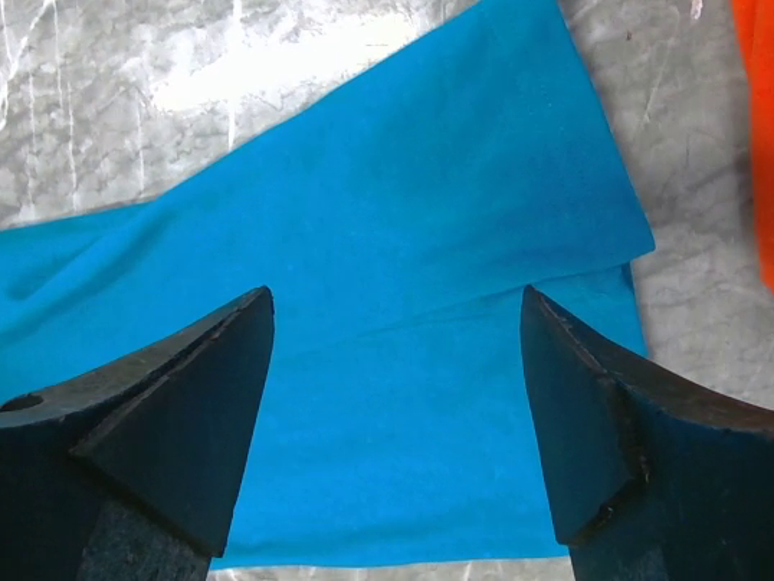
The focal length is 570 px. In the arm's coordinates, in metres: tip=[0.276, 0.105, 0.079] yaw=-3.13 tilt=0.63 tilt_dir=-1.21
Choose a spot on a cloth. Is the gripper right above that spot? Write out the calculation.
Cloth: pixel (455, 179)
Spot straight below the gripper: (446, 233)
Offset right in the image ≈ 0.003 m
Offset up in the image ≈ 0.021 m
Image right, in the arm's axes = (cos(yaw), sin(yaw)) = (cos(-3.13), sin(-3.13)) = (-1.000, -0.012)
Image up, in the arm's axes = (-sin(yaw), cos(yaw)) = (0.012, -1.000)
Move = offset right × image right + offset up × image up = 0.003 × (-1.000, -0.012) + 0.021 × (0.012, -1.000) = (-0.003, -0.021) m
New position = tip + move = (0.276, 0.105) + (-0.003, -0.021) = (0.273, 0.084) m
Distance to move = √((-0.003)² + (-0.021)²) = 0.021 m
Lined up (within 0.02 m)? 0.021 ≥ 0.02, so no
